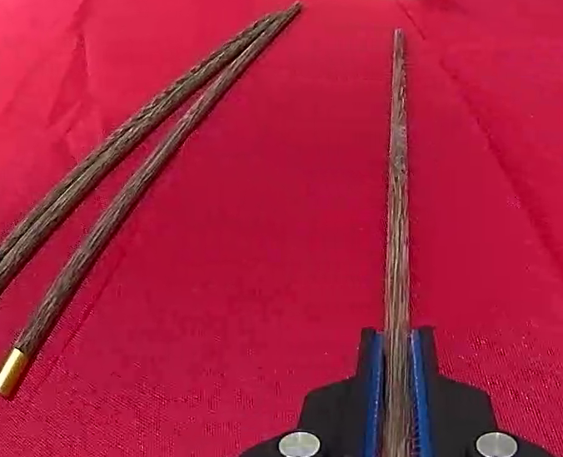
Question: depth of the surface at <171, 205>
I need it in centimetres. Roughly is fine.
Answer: Looks like 19 centimetres.

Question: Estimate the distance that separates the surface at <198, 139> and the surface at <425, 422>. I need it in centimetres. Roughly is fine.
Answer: Straight line: 16 centimetres.

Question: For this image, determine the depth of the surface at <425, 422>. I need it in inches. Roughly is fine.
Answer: Close to 3 inches.

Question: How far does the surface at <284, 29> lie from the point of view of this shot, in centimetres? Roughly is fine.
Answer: 27 centimetres, roughly.

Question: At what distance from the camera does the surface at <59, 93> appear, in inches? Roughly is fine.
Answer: The depth is 10 inches.

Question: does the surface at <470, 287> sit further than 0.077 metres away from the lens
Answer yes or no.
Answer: yes

